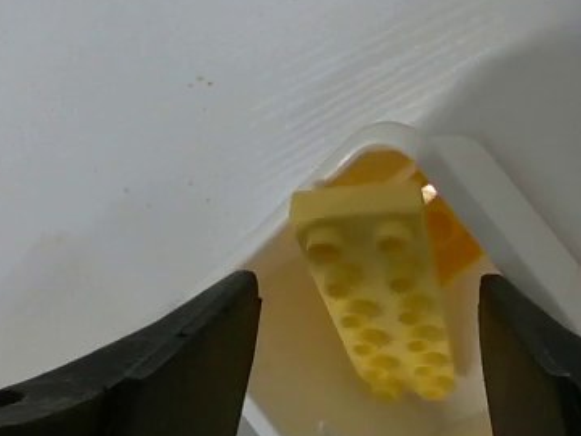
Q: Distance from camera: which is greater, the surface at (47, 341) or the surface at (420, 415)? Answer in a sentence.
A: The more distant is the surface at (47, 341).
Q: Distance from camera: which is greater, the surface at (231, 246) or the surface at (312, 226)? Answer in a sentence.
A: The more distant is the surface at (231, 246).
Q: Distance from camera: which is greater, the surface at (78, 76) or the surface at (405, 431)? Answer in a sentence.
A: The more distant is the surface at (78, 76).
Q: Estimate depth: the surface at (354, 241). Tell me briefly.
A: About 14.8 cm.
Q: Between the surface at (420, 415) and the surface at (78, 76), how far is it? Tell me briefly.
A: Around 19.1 cm.
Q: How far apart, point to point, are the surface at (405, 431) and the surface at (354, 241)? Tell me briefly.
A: Roughly 9.6 cm in a straight line.
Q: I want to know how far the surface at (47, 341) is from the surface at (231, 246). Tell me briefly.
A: About 12.9 cm apart.
